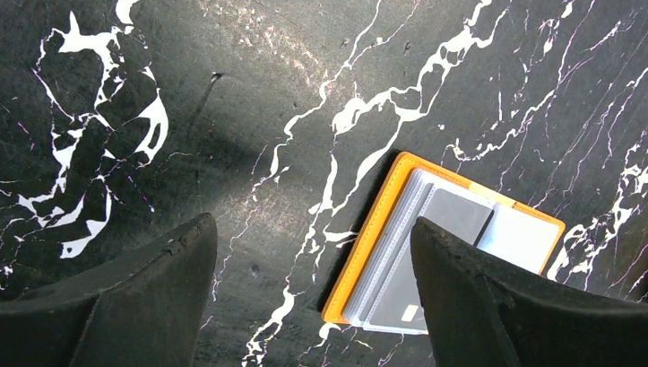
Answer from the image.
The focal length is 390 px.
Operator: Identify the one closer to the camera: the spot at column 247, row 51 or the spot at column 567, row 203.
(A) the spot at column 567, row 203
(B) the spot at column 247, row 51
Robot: (B)
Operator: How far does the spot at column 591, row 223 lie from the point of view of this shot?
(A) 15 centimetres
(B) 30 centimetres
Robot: (B)
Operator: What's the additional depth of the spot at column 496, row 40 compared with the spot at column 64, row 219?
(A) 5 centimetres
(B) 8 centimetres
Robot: (A)
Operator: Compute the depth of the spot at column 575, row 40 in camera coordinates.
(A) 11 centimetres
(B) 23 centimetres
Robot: (B)
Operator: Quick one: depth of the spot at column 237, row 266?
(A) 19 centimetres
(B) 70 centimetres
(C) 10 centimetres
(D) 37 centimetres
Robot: (A)
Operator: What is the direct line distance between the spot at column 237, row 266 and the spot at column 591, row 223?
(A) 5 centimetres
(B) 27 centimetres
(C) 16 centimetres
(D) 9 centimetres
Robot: (B)
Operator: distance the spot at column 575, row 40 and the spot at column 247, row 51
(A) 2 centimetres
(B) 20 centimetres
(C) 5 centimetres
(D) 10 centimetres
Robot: (B)
